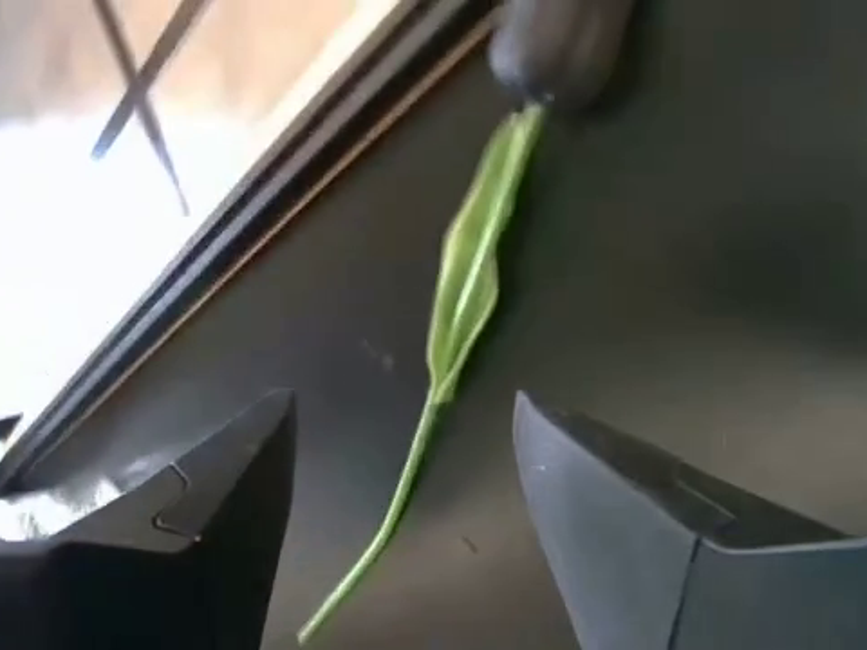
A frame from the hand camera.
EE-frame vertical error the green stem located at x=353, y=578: 16.2 cm down
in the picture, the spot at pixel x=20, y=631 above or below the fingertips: below
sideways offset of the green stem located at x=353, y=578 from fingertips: 1.5 cm left
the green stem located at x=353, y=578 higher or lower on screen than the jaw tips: lower
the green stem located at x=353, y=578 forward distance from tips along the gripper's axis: 12.7 cm
